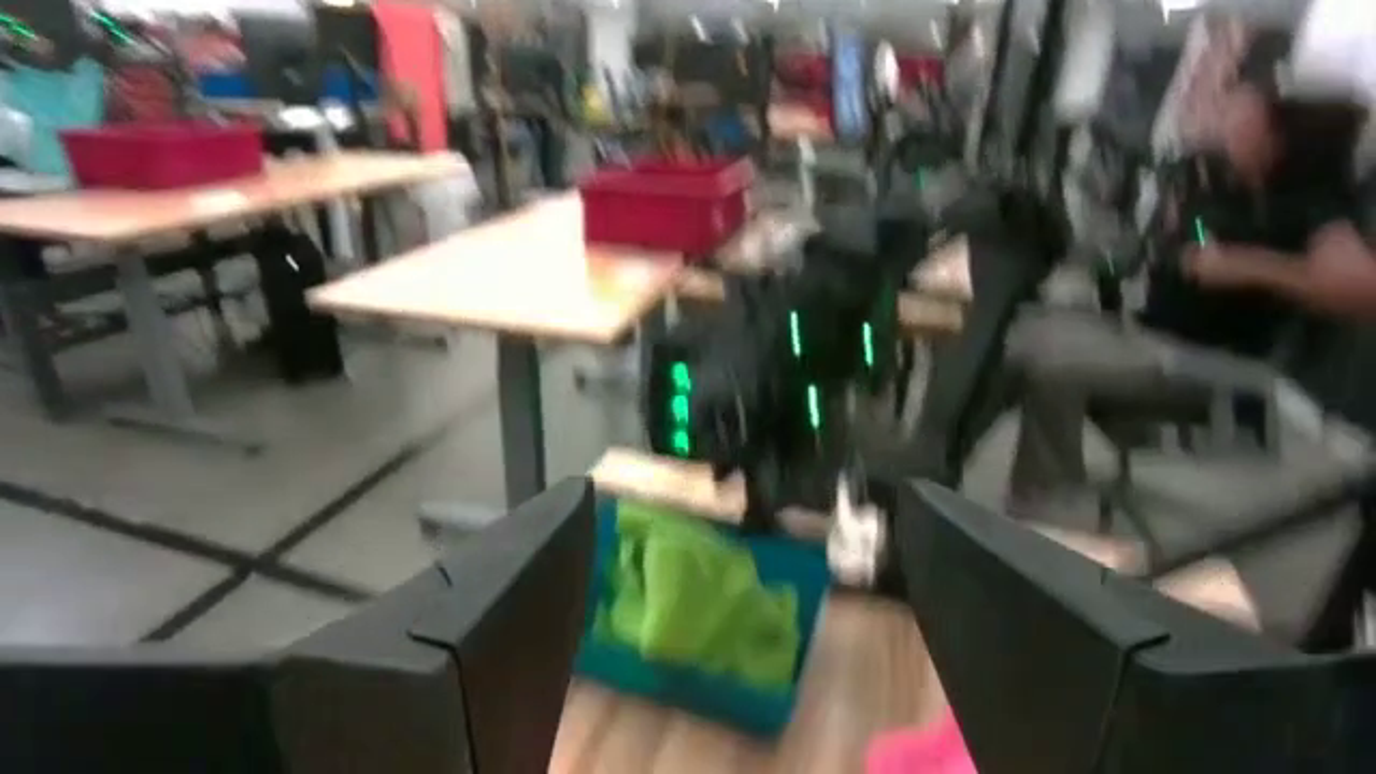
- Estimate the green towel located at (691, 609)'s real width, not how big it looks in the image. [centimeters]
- 11.7cm.
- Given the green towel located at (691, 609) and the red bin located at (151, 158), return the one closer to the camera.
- The green towel.
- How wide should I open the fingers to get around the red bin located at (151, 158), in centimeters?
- 23.4cm.
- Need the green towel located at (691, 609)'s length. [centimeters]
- 17.3cm.
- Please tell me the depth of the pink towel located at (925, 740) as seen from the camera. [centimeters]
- 57.1cm.
